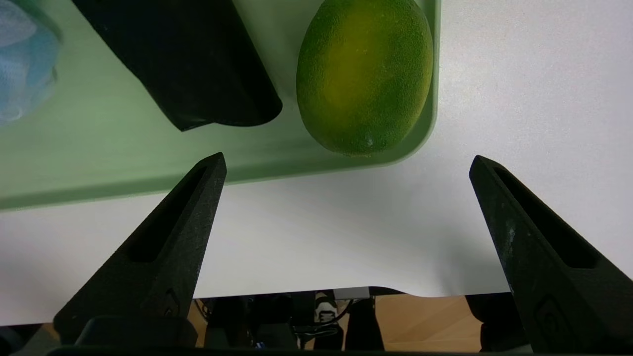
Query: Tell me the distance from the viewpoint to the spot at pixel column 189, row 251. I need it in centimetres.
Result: 8.6
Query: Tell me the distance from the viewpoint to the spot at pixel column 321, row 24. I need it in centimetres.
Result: 13.6
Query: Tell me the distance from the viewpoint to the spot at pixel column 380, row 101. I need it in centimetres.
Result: 14.0
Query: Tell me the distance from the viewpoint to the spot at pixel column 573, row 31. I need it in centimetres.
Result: 17.7
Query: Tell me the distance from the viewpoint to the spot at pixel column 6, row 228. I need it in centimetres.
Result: 28.0
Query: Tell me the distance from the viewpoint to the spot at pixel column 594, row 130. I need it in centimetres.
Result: 20.7
